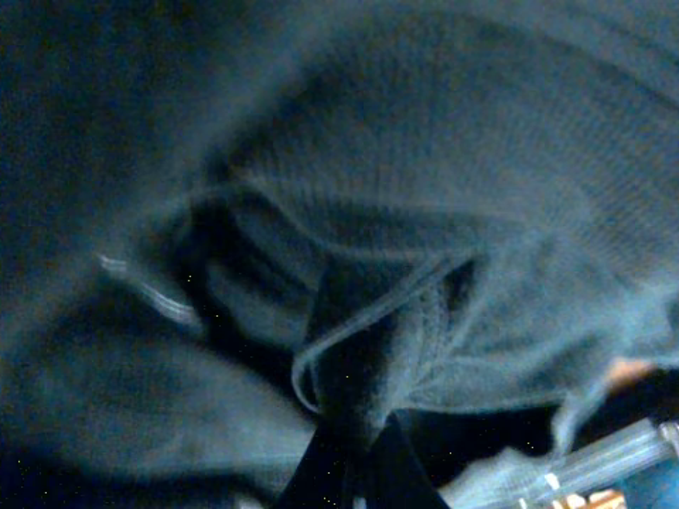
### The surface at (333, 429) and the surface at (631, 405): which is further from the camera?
The surface at (631, 405).

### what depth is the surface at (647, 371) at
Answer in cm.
Approximately 23.5 cm.

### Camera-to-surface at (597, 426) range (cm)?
Approximately 24.0 cm.

